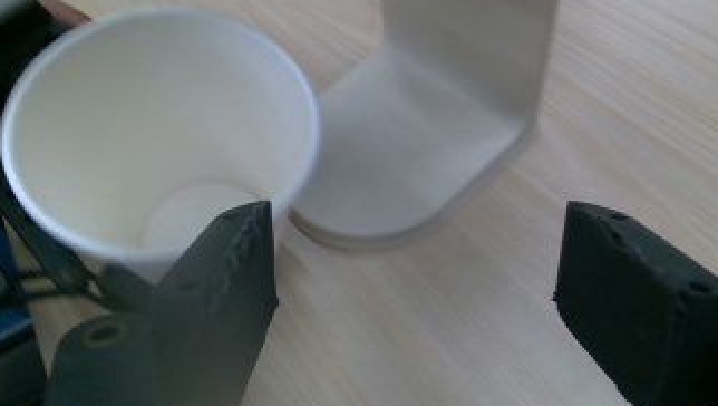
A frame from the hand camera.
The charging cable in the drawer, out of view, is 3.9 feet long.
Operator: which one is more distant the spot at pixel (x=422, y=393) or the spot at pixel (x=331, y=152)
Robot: The spot at pixel (x=331, y=152)
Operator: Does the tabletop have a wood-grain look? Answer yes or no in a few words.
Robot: Yes, it does.
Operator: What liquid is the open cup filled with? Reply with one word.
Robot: Empty
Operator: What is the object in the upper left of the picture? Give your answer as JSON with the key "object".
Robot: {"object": "white cup"}
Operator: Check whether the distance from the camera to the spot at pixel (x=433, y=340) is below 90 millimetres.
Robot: No
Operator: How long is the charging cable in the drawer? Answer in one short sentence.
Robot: The charging cable is 3.9 feet long.
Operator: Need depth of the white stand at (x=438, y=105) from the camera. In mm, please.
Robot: About 254 millimetres
